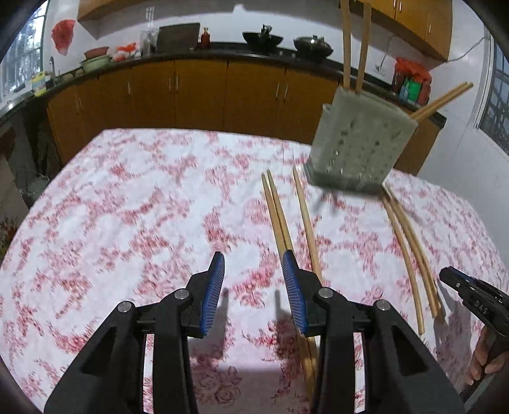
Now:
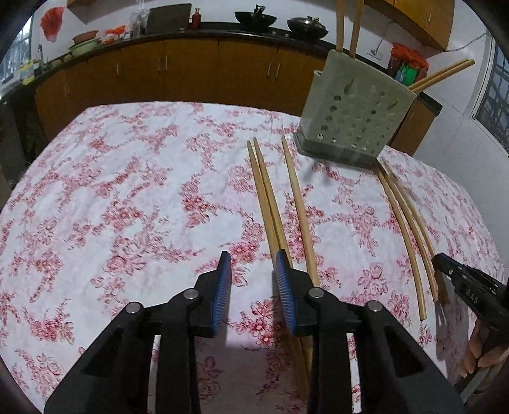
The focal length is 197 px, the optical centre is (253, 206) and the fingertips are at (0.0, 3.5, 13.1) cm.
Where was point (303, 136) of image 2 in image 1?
[312, 167]
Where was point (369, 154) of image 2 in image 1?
[374, 181]
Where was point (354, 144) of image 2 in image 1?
[360, 173]
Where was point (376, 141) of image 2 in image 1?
[380, 169]
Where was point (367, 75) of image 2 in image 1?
[371, 109]
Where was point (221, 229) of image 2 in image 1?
[241, 258]
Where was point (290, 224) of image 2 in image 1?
[301, 253]
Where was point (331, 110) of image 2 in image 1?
[339, 144]
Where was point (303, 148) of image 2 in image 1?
[313, 179]
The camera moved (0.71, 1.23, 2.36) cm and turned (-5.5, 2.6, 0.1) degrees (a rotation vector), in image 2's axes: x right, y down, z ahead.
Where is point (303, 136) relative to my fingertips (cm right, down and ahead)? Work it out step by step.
In image 1: (312, 167)
Lens distortion: too large to triangulate
Estimated depth ~ 24.8 cm
Right of the camera ~ 6.6 cm
Down from the camera ~ -9.5 cm
From the fingertips = (right, down, depth) - fingertips = (6.6, -9.5, 24.8) - (0.0, 3.5, 13.1) = (6.6, -13.0, 11.7) cm
Is that point where the fingertips would close? no
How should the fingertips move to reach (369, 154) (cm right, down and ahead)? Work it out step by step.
In image 1: (374, 181)
Lens distortion: too large to triangulate
Estimated depth ~ 24.9 cm
Right of the camera ~ 17.2 cm
Down from the camera ~ -7.8 cm
From the fingertips = (right, down, depth) - fingertips = (17.2, -7.8, 24.9) - (0.0, 3.5, 13.1) = (17.2, -11.3, 11.8) cm
Is that point where the fingertips would close? no
